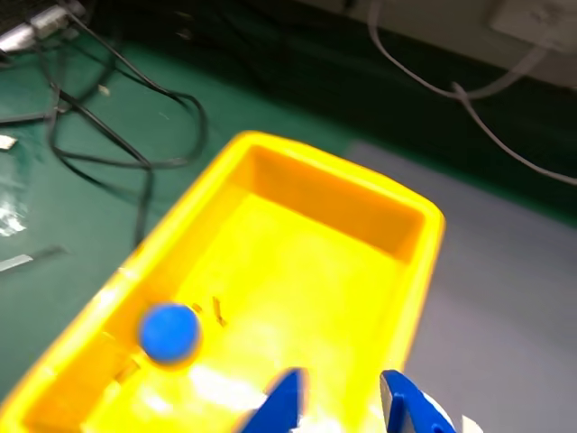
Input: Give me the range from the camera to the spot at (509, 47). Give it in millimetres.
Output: 362 mm.
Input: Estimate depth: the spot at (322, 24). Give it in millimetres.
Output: 447 mm.
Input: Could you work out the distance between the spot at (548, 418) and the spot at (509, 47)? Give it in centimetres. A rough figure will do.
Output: 38 cm.
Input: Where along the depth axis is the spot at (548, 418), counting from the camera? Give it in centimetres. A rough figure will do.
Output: 19 cm.
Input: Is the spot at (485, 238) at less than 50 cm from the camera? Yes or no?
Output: Yes.
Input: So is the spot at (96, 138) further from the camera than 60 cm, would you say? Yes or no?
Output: No.
